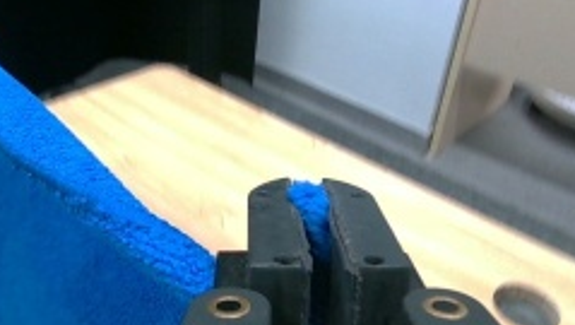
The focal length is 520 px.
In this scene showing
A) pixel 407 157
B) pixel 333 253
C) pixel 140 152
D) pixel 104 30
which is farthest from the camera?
pixel 407 157

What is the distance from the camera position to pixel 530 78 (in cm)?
147.6

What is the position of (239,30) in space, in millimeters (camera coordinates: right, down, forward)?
(-163, -437, 1753)

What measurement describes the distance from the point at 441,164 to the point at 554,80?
15.77 inches

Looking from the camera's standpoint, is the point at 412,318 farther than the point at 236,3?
No

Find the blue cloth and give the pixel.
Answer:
(18, 263)

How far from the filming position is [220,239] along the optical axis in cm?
45.0

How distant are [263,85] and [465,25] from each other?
801mm

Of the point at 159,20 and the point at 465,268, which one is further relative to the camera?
the point at 159,20

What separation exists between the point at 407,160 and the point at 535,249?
4.045 feet

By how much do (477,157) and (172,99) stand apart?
131.5 cm

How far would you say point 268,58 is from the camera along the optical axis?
6.652 feet

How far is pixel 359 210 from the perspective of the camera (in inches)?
3.73

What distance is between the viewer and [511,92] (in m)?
2.120

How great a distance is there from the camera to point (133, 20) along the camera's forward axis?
1.485 metres

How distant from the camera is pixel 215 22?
5.394 ft

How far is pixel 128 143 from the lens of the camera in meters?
0.570

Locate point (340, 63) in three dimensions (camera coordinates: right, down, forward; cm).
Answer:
(17.7, -33.4, 181.8)
